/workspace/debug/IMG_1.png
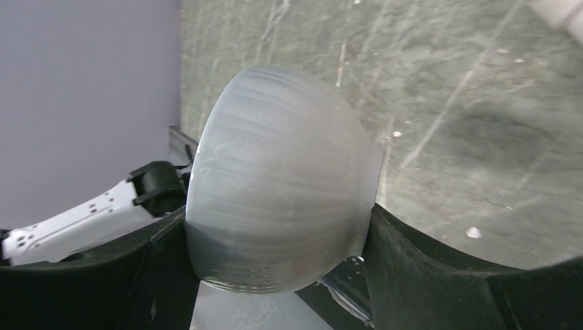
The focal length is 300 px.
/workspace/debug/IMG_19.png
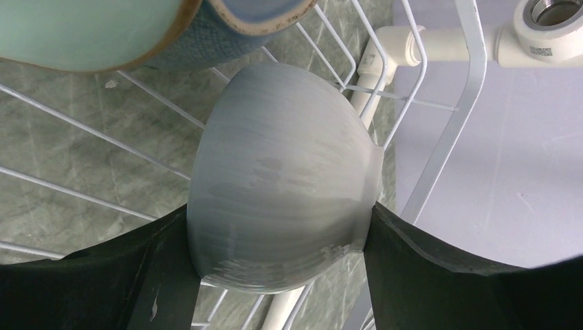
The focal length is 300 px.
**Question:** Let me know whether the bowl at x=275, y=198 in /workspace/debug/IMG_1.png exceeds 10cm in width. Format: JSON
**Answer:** {"result": false}

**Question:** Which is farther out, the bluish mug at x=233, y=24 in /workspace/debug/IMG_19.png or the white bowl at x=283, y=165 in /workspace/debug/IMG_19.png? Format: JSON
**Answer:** {"result": "white bowl"}

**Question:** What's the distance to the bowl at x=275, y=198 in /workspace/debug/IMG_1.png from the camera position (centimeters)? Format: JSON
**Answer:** {"result_cm": 10.4}

